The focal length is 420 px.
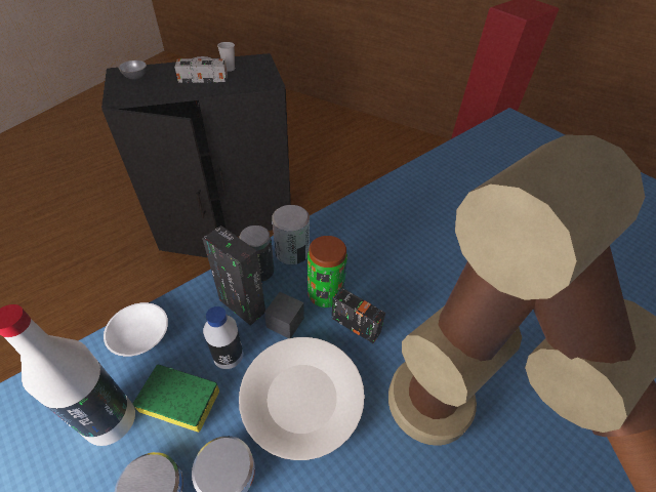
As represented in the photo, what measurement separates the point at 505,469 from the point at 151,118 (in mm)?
1506

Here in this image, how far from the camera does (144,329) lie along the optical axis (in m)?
0.760

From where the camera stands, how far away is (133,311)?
30.39 inches

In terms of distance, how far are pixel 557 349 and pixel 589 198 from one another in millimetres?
199

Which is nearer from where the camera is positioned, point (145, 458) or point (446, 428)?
point (145, 458)

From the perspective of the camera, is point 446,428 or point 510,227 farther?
point 446,428

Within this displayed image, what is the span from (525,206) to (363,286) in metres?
0.556

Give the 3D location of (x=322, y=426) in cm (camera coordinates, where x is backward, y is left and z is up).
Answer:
(-65.5, 0.9, -28.5)

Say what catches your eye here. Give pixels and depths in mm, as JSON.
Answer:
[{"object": "jar", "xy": [326, 270], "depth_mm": 719}, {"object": "box", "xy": [236, 274], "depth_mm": 672}, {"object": "bottle", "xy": [222, 338], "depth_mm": 650}]

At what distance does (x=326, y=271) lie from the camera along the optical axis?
0.720 meters

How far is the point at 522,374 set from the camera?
73.0 centimetres

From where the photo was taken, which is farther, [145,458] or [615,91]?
[615,91]

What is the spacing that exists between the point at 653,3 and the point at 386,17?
132.9 centimetres

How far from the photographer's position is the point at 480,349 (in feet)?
1.544

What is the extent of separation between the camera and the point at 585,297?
1.195 feet

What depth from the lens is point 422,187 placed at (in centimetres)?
106.4

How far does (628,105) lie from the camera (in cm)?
222.6

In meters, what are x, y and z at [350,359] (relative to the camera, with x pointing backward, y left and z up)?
(-0.713, -0.038, -0.194)
